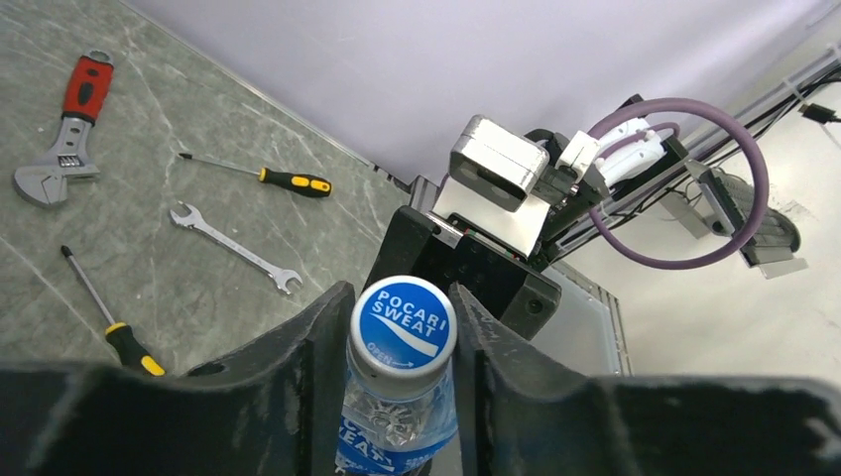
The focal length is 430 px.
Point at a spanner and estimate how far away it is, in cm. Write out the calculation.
Pixel: (190, 222)
Edges: (185, 216), (289, 281)
Size in pixels = sqrt((289 - 185)^2 + (281 - 216)^2) = 123 px
Actual size ≈ 13.9 cm
Distance from the camera = focal length * actual size / size in pixels = 430 * 13.9 / 123 = 48.6 cm
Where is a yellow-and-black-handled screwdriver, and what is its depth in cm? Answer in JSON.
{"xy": [118, 339], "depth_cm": 37.7}
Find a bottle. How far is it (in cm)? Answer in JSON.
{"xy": [398, 426], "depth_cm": 14.0}
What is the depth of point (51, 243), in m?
0.403
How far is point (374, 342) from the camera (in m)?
0.117
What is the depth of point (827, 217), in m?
0.957
